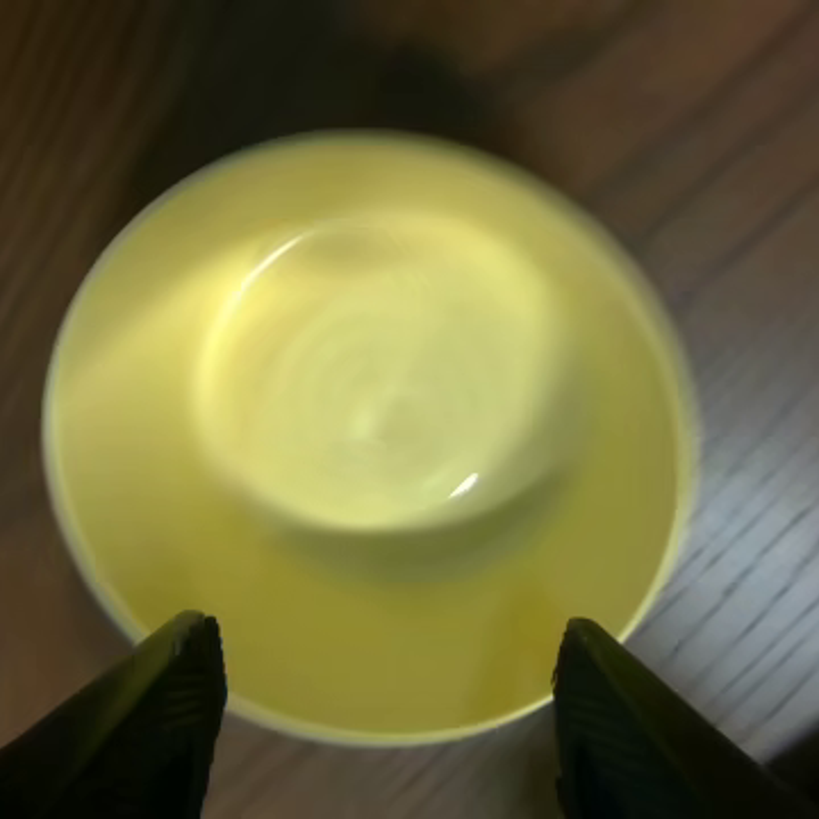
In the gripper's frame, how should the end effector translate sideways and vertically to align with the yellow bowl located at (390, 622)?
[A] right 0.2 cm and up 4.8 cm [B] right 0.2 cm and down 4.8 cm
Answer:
B
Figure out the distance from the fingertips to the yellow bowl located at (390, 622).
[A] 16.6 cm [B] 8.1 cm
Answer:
B
